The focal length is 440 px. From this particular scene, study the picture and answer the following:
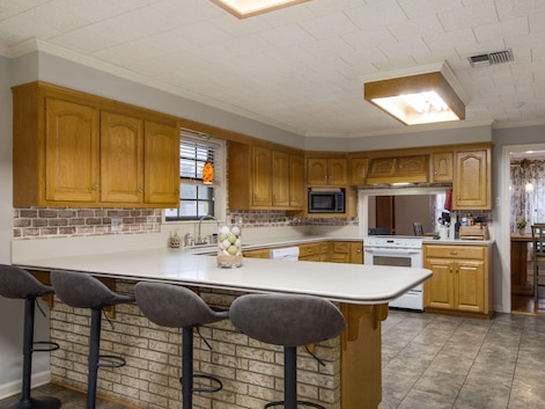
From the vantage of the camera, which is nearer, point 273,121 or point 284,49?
point 284,49

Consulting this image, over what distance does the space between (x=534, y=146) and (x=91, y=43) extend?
5038 mm

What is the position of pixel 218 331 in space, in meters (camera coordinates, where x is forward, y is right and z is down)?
(2.48, -0.31, 0.73)

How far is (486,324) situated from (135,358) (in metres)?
3.87

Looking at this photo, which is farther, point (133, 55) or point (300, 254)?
point (300, 254)

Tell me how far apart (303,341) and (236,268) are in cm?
90

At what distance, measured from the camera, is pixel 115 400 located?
9.62 feet

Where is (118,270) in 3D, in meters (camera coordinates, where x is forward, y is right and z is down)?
(2.56, -0.89, 0.38)

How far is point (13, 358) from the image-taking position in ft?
10.3

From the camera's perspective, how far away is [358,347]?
7.58 ft

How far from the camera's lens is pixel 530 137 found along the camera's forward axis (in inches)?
209

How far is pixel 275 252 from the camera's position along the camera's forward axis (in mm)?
4911

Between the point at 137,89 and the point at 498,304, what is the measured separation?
4.96 meters

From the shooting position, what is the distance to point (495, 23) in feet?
8.54

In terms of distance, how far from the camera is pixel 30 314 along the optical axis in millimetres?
2794

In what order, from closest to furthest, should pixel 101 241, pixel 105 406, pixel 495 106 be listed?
pixel 105 406 → pixel 101 241 → pixel 495 106

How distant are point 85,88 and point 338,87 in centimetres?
212

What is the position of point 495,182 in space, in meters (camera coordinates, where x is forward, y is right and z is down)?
(5.51, 2.87, -0.28)

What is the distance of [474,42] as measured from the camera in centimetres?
289

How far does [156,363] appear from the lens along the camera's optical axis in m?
2.75

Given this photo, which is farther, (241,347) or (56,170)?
(56,170)

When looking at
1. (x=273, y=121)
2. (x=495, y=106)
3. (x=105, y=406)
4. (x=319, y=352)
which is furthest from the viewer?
(x=273, y=121)

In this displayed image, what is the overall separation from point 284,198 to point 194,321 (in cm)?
384
